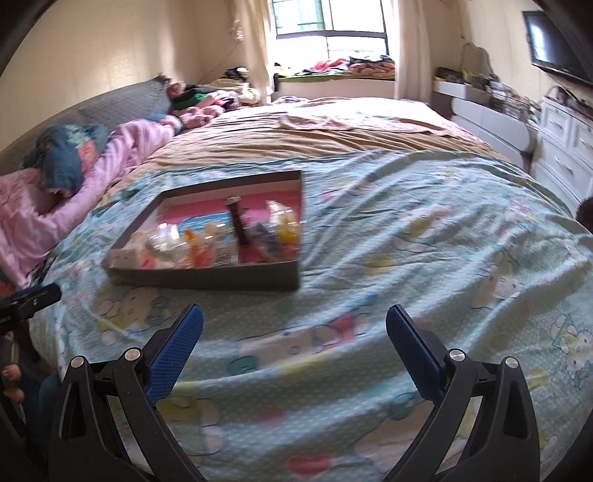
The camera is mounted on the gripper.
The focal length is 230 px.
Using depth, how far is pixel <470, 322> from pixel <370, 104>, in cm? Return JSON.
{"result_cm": 131.5}

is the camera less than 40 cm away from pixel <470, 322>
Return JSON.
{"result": true}

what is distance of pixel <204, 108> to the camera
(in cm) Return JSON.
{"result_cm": 149.3}

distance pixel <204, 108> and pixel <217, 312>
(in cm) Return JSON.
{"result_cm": 183.6}

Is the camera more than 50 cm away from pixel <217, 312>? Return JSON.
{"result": false}

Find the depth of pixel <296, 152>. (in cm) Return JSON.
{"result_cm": 56.5}

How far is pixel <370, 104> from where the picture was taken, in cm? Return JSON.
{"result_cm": 109.0}

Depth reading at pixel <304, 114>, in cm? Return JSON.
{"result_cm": 96.8}

